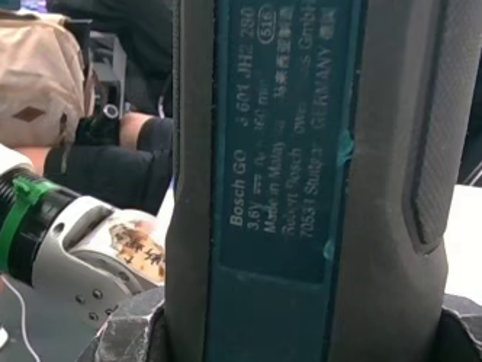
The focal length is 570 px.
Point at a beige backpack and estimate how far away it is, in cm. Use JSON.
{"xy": [25, 82], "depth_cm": 118.7}
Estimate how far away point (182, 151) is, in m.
0.067
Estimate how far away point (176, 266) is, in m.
0.072
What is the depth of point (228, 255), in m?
0.067
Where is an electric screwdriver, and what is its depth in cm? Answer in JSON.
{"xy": [331, 9], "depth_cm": 5.8}
